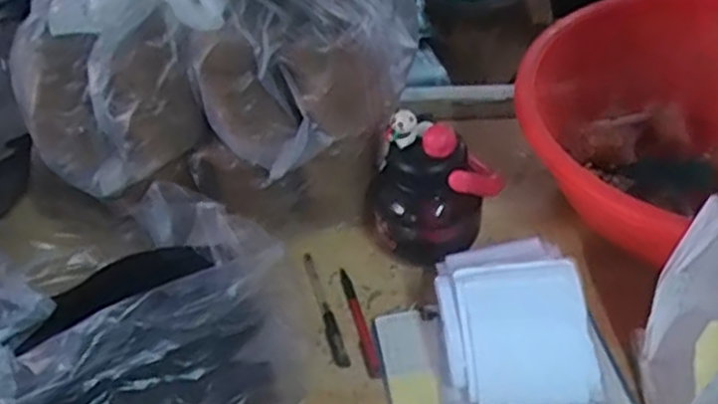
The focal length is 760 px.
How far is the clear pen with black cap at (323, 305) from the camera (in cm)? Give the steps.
Edge pixels: (306, 253), (344, 367)
Physical size across the view: about 12.0 cm
Size in the image = sqrt((344 - 306)^2 + (367 - 253)^2) = 120 px
Distance = focal length * physical size / size in the image = 760 * 12.0 / 120 = 76.0 cm
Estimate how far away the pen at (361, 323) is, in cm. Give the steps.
Edge pixels: (343, 268), (377, 378)
Physical size across the view: about 11.3 cm
Size in the image = sqrt((377 - 343)^2 + (378 - 268)^2) = 115 px
Distance = focal length * physical size / size in the image = 760 * 11.3 / 115 = 74.7 cm
